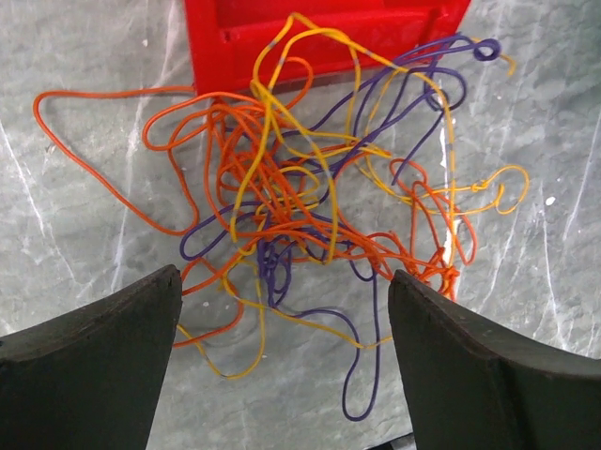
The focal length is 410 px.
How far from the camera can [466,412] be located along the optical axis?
0.257ft

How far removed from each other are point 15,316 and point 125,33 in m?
0.13

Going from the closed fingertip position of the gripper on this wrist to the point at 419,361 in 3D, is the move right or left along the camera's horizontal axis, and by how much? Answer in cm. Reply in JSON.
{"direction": "right", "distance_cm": 3.8}

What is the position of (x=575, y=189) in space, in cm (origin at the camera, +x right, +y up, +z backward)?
(19.1, 2.4, -27.8)

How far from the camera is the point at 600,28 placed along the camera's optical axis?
266 millimetres

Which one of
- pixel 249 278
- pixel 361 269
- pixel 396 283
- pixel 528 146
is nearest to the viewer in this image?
pixel 396 283

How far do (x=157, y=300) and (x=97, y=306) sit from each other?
0.02 m

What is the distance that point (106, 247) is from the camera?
0.612 feet

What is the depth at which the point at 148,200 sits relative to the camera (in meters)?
0.19

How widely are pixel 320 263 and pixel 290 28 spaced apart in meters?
0.12

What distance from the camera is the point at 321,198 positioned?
21.5 centimetres

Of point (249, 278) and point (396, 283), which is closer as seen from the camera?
point (396, 283)

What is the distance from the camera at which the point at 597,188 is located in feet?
0.94

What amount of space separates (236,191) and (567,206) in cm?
23.0

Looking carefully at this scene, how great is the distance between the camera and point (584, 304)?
0.976 feet

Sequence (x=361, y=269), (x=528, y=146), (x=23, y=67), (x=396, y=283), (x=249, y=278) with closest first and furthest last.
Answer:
(x=396, y=283) < (x=23, y=67) < (x=249, y=278) < (x=361, y=269) < (x=528, y=146)

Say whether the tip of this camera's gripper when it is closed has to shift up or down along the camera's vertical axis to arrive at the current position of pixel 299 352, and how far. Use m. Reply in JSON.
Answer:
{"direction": "down", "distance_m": 0.053}

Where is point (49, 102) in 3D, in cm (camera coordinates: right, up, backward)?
(-10.7, 5.2, -17.1)

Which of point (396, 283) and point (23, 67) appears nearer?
point (396, 283)

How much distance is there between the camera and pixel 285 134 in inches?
8.11

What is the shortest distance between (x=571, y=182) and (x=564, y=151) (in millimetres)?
23

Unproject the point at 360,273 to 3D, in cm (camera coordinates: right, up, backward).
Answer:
(3.4, -2.8, -23.2)

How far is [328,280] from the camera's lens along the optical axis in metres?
0.23

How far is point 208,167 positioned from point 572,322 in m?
0.28

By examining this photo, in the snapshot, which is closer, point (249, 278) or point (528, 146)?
point (249, 278)

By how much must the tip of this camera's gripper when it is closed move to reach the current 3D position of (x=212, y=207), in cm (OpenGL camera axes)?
(-3.7, 2.7, -4.7)

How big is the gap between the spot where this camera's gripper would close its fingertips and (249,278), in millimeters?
66
